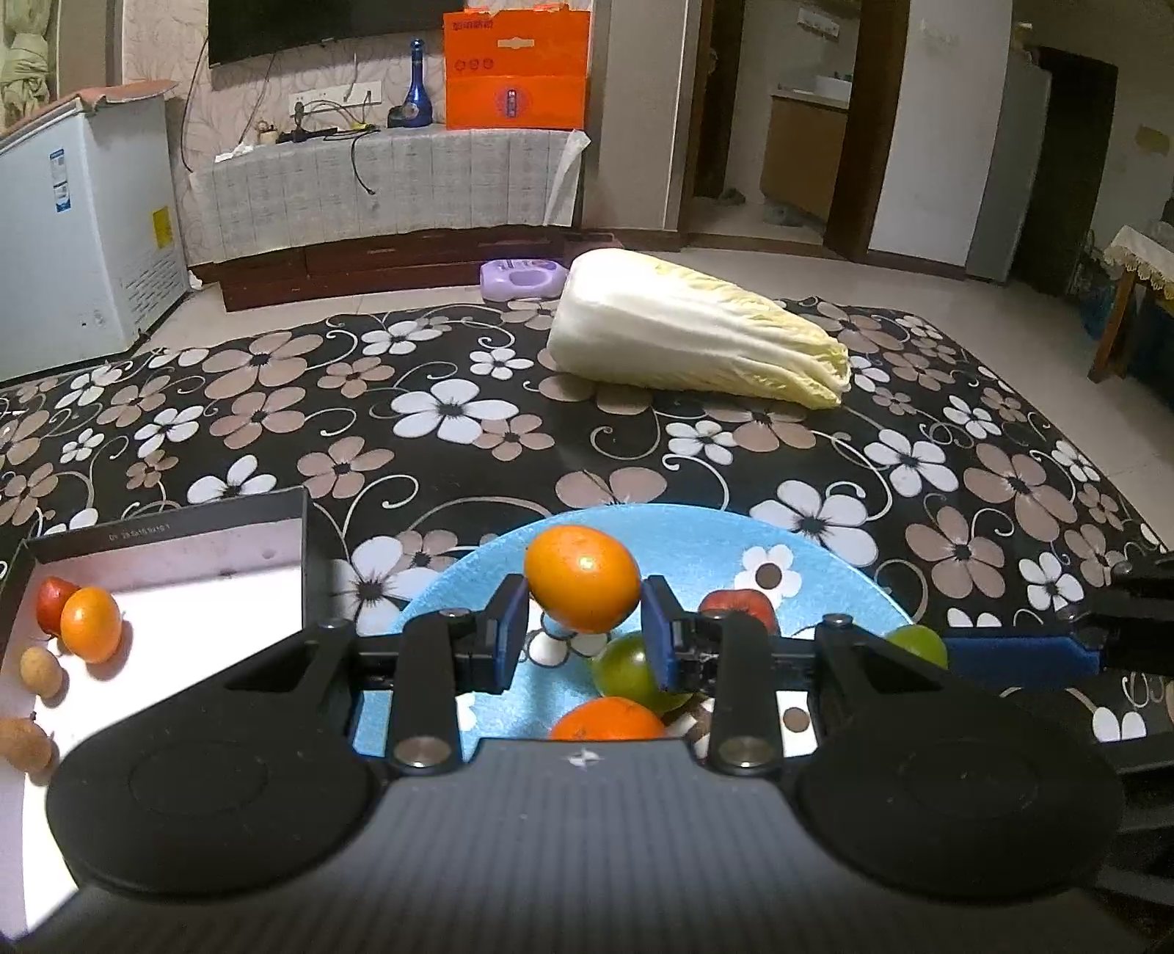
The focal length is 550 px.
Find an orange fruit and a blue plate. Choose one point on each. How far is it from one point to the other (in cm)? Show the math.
Orange fruit: pixel (580, 574), depth ~ 15.2 cm
Blue plate: pixel (703, 551), depth ~ 22.2 cm
Difference in the image plane ~ 5.0 cm
Depth difference = 22.2 - 15.2 = 7.0 cm
Straight-line distance = sqrt(difference in the image plane**2 + depth difference**2) = sqrt(5.0**2 + 7.0**2) = 8.6 cm
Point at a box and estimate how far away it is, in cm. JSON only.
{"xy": [515, 67], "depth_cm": 125.3}
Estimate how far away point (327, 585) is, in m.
0.21
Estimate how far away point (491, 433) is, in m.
0.32
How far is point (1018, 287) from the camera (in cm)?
274.0
